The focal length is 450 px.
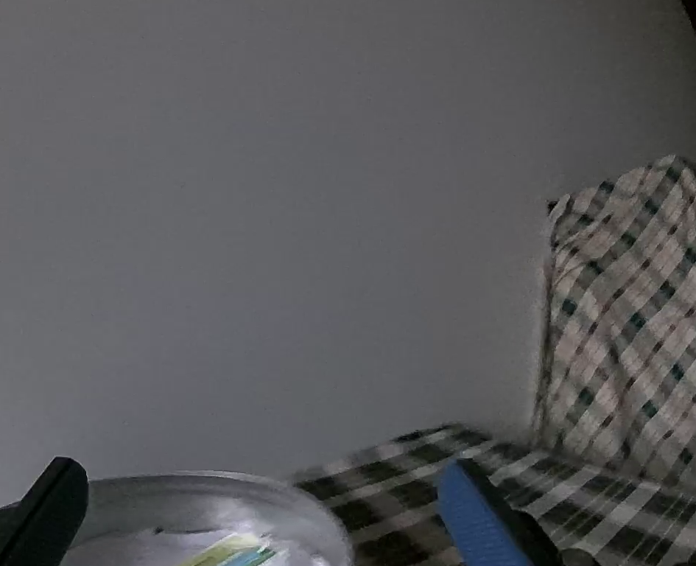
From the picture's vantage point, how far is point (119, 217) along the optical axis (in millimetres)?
372

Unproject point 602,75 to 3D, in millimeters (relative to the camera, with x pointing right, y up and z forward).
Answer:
(600, 478, 839)

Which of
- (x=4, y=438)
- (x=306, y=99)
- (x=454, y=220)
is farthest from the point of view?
(x=454, y=220)

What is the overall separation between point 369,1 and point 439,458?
561mm

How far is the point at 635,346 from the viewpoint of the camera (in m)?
0.567

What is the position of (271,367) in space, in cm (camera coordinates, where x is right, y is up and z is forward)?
(-7.6, -8.4, 44.2)

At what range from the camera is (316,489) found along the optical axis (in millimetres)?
418

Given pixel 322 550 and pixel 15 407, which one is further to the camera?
pixel 15 407

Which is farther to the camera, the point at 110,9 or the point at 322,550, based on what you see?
the point at 110,9

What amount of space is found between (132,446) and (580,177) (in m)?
0.813

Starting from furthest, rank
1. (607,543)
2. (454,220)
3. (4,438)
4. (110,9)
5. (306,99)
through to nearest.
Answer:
1. (454,220)
2. (306,99)
3. (110,9)
4. (4,438)
5. (607,543)

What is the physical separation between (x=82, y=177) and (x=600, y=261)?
68.5cm

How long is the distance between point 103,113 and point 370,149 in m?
0.289

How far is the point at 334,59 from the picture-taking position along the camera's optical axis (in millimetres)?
486

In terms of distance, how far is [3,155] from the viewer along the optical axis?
0.315m

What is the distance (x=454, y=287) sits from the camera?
1.863ft

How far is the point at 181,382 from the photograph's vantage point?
0.396m

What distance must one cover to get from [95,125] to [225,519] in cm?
37.0

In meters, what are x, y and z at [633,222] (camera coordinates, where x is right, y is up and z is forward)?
(0.467, 0.107, 0.624)

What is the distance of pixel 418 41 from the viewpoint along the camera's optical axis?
0.553 meters

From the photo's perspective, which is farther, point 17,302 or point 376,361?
point 376,361

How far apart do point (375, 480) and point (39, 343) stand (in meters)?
0.353

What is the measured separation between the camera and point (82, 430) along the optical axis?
346mm
